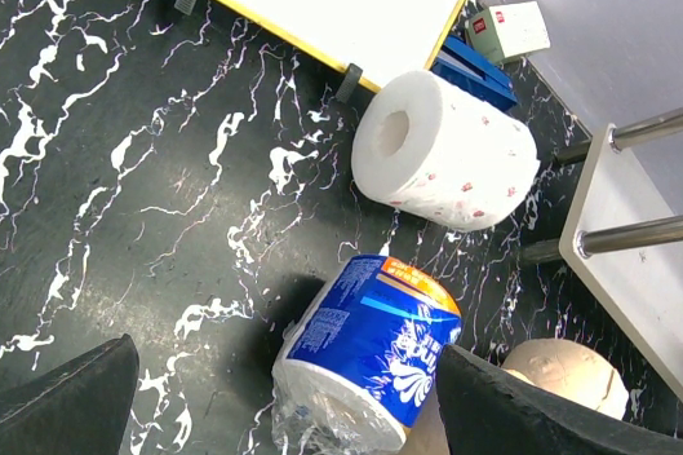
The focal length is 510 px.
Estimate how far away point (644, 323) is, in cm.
58.2
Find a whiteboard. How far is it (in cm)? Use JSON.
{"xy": [385, 25], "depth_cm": 42.0}
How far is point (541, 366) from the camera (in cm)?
46.5
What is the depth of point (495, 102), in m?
0.542
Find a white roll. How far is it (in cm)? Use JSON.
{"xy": [440, 154], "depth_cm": 37.5}
